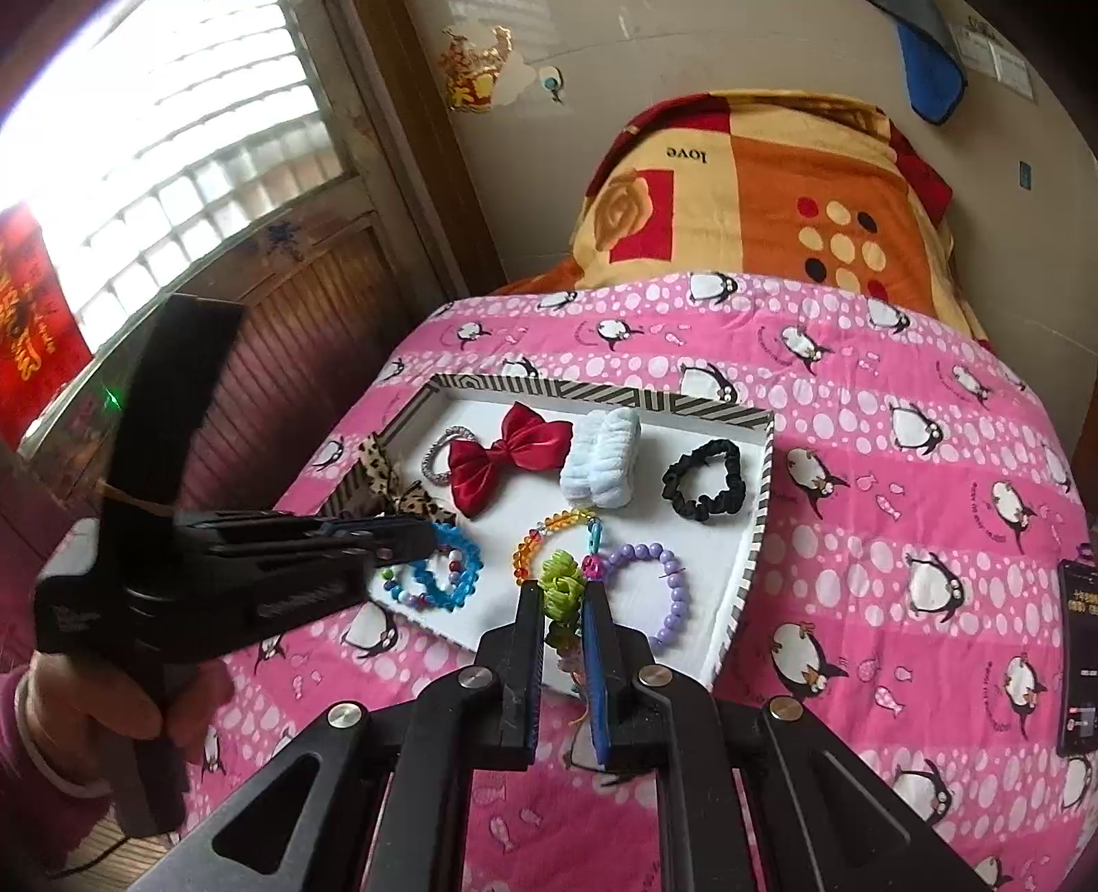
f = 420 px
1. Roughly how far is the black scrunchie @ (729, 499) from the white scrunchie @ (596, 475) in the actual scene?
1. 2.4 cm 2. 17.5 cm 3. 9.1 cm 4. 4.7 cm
3
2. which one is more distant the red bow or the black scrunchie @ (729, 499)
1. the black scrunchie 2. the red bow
2
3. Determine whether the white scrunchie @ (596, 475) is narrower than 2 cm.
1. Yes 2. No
2
